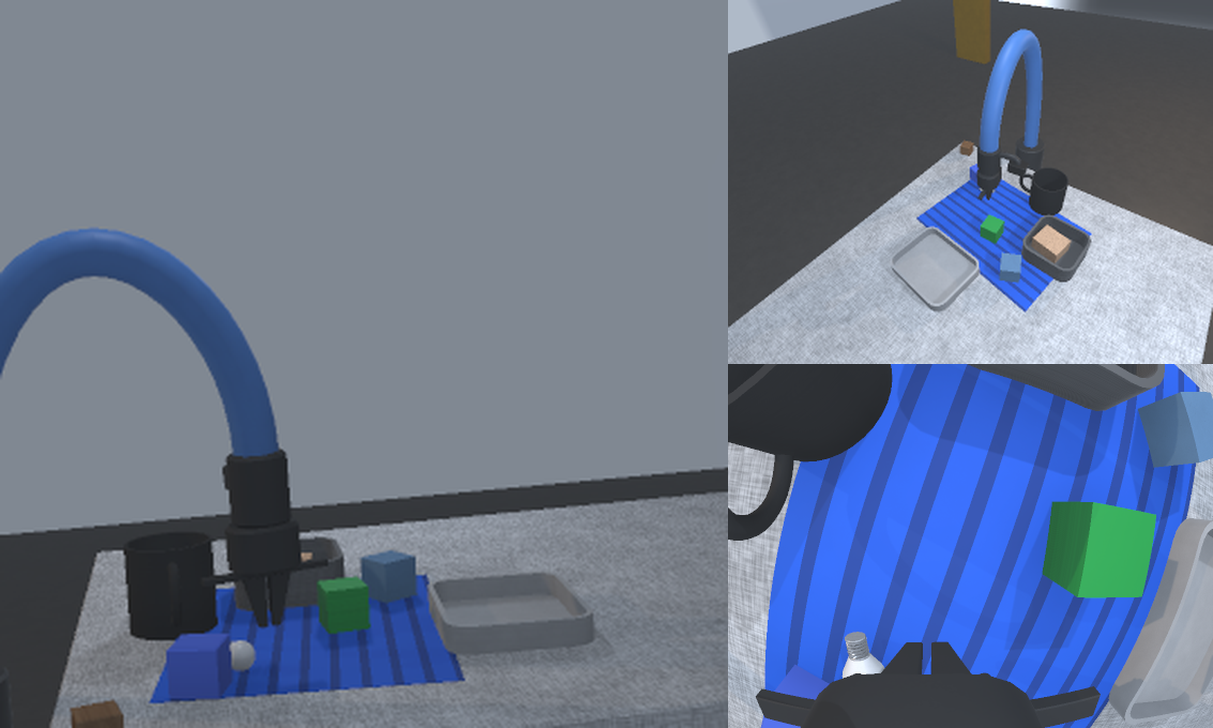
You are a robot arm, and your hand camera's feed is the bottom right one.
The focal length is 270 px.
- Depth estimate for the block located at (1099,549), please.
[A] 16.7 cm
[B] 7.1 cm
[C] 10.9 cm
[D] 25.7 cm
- C
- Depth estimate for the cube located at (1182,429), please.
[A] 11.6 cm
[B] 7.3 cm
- A
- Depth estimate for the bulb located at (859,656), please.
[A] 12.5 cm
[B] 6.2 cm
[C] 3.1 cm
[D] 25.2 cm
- A
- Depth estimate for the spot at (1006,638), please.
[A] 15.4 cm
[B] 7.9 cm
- A
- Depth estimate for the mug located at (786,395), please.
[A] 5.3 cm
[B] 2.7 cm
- A
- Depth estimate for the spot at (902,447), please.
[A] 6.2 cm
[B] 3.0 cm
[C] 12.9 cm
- C
